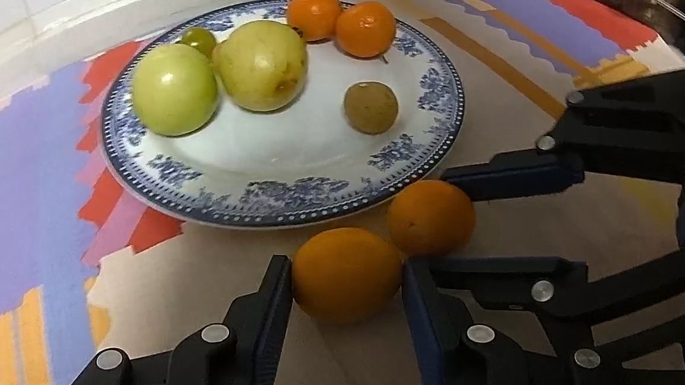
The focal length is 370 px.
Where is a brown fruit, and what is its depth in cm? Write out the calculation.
Location: (370, 107)
Opposite edges: (342, 108), (399, 108)
Span in pixels = 399 - 342 = 57 px
Physical span: about 2.8 cm
Distance = focal length * physical span / span in pixels = 370 * 2.8 / 57 = 18.2 cm
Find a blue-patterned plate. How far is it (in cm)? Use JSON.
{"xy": [292, 212], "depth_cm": 14.3}
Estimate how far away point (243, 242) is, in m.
0.146
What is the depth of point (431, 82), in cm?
21.2
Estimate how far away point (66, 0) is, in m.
0.198
